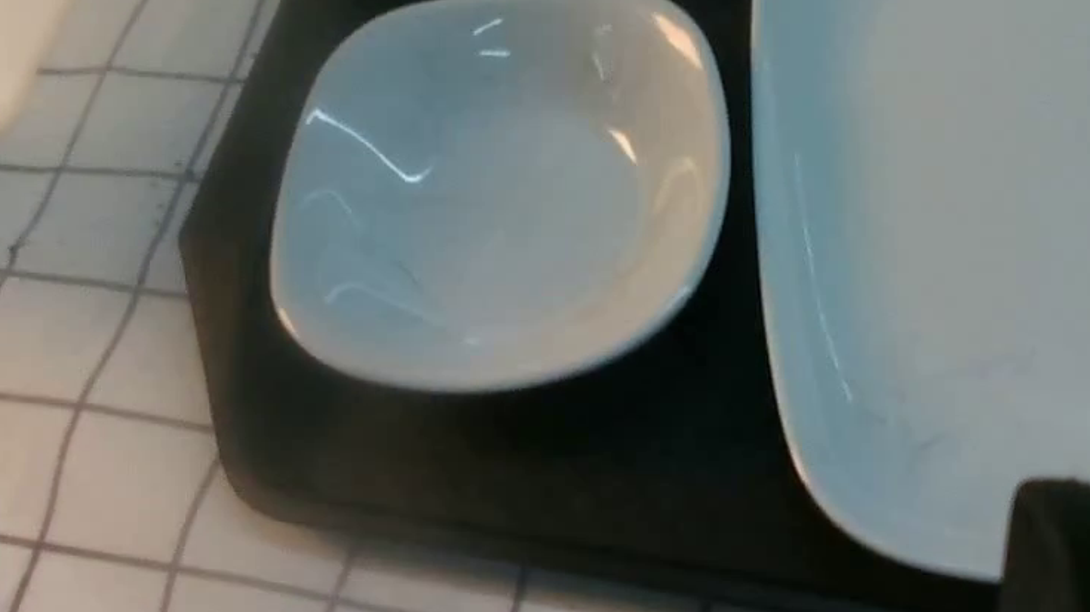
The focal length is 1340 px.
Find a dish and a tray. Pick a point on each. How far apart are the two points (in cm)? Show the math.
Dish: pixel (510, 151), depth ≈ 41.4 cm
Tray: pixel (616, 473), depth ≈ 35.5 cm
Gap across the image ≈ 9.5 cm
Depth gap = 41.4 - 35.5 = 5.9 cm
Distance = √(gap across the image² + depth gap²) = √(9.5² + 5.9²) = 11.2 cm
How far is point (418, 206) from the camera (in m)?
0.403
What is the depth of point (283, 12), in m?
0.421
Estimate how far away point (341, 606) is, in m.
0.358
